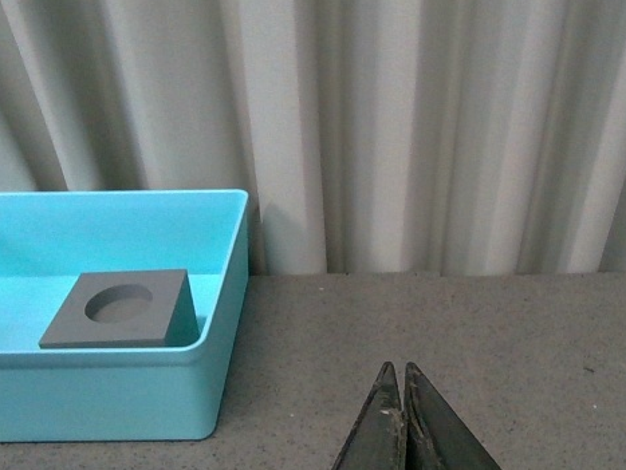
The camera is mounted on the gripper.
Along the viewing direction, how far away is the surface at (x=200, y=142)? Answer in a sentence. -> I'd say 55.5 centimetres.
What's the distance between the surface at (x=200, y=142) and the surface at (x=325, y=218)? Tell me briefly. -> About 15.3 centimetres.
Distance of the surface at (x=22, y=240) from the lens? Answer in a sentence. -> The camera is 58.7 centimetres from the surface at (x=22, y=240).
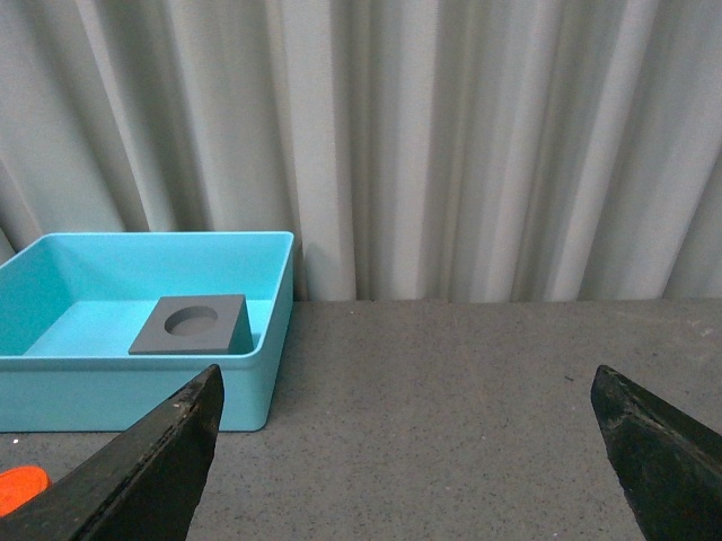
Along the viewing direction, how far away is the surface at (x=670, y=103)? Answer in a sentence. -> I'd say 52.4 centimetres.
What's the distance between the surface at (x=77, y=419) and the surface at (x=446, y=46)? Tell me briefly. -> About 52.4 centimetres.
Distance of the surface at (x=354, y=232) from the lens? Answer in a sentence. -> The camera is 59.8 centimetres from the surface at (x=354, y=232).
